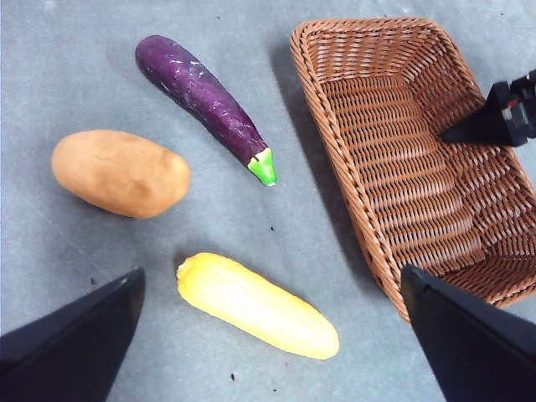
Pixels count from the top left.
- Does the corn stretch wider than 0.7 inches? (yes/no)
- Yes
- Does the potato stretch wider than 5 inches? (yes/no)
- No
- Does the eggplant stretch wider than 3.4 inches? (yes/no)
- No
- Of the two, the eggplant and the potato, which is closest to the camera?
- The potato
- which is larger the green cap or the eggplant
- The eggplant
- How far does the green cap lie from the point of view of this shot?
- 13.3 inches
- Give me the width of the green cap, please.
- 0.8 inches
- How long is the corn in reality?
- 5.3 inches
